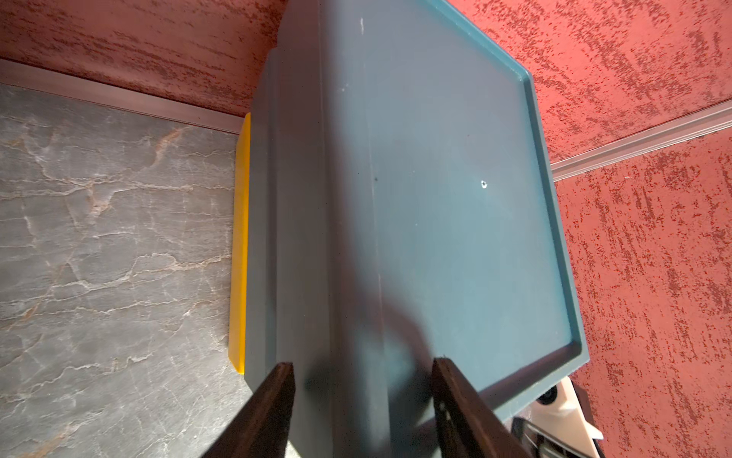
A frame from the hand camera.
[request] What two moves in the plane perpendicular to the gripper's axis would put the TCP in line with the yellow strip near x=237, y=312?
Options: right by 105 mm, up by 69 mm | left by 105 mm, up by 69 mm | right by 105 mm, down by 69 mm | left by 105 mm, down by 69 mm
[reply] left by 105 mm, down by 69 mm
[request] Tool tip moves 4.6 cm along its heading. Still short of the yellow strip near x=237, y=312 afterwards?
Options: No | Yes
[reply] Yes
